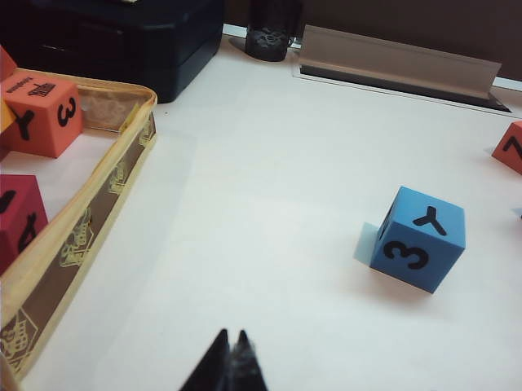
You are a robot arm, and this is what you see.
Operator: How far must the jaws travel forward to reach the level of the yellow-rimmed box lid in mm? Digits only.
Robot: 128
Operator: What distance along the pointing axis separates the jaws from the orange block seen at (40, 114) in mm? Digits only.
Robot: 229
Operator: what is distance of the blue block seen at (418, 239) to the camera
In mm, please. Digits only.
Robot: 260
Operator: What's the spacing between the jaw tips and the magenta block seen at (19, 217) in mm? Digits only.
Robot: 173
Operator: lateral delta fingertips to the yellow-rimmed box lid
In mm, please. Digits only. Use signs: + is left.
Robot: +111
Operator: Identify whether the blue block seen at (418, 239) is left or right of the gripper in the image.
Robot: right
